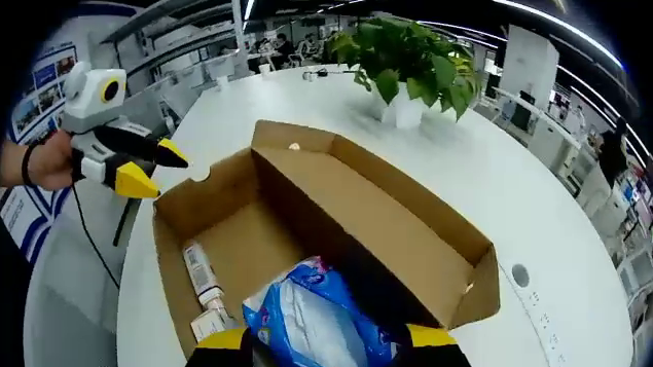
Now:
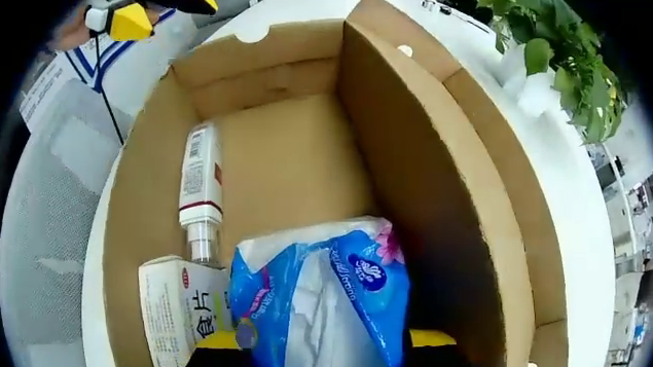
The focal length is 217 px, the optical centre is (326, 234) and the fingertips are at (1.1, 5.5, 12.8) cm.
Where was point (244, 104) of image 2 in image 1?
[211, 222]
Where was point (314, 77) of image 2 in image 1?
[246, 189]
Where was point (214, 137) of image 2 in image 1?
[201, 248]
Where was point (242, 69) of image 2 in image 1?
[202, 200]
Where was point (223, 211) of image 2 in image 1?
[223, 291]
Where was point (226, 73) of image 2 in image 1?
[193, 205]
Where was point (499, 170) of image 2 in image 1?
[385, 189]
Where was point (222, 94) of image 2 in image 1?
[194, 219]
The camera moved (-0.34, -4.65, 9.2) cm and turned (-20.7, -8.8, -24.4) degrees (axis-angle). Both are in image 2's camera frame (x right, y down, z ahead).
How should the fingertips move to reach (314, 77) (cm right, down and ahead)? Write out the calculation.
Match in image 1: (246, 189)
Lens distortion: too large to triangulate
Depth by eye ≈ 16.6 cm
Right of the camera ≈ -1.1 cm
Down from the camera ≈ -14.9 cm
Offset = (right, down, depth) - fingertips = (-1.1, -14.9, 16.6) - (1.1, 5.5, 12.8) = (-2.2, -20.4, 3.8) cm
Between the fingers? no
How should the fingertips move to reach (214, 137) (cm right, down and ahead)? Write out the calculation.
Match in image 1: (201, 248)
Lens distortion: large, but it has little effect on this depth
Corrected for the turn = (201, 248) rotated by (20.7, 8.8, 24.4) degrees = (255, 124)
Parallax in x = 255 - 214 = 41 px
Pixels from centre = 255 - 326 = -71 px
Depth = (focal length × move right - pixels from centre × move ahead) / parallax = (217 × (-0.34) - (-71) × 9.2) / 41 = (-73.78 - (-653.2)) / 41 = 579.42 / 41 = 14.1 cm
Right of the camera ≈ -8.7 cm
Down from the camera ≈ -7.6 cm
Offset = (right, down, depth) - fingertips = (-8.7, -7.6, 14.1) - (1.1, 5.5, 12.8) = (-9.8, -13.1, 1.3) cm
Between the fingers? no
